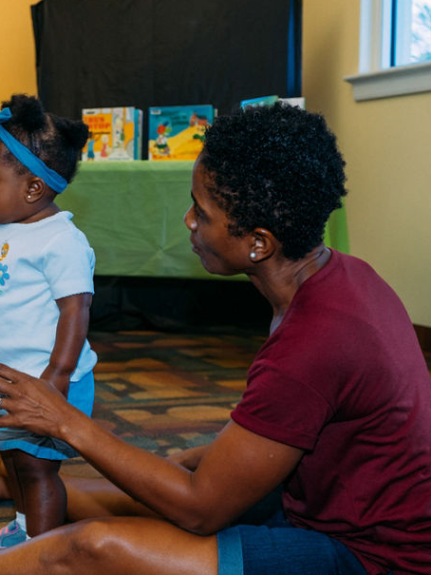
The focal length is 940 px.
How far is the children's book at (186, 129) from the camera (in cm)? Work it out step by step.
Edge pixels: (148, 117), (215, 117)
Actual span ≈ 26.5 cm
Span in the image = 215 - 148 = 67 px
Depth = focal length * actual span / span in the image = 940 * 26.5 / 67 = 371.8 cm
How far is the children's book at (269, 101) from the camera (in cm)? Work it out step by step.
Edge pixels: (240, 102), (305, 101)
Actual span ≈ 23.9 cm
Span in the image = sqrt((305 - 240)^2 + (102 - 101)^2) = 65 px
Depth = focal length * actual span / span in the image = 940 * 23.9 / 65 = 345.6 cm
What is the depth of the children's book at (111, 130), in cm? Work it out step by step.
Edge pixels: (82, 120), (142, 120)
Actual span ≈ 23.1 cm
Span in the image = 142 - 82 = 60 px
Depth = focal length * actual span / span in the image = 940 * 23.1 / 60 = 361.9 cm
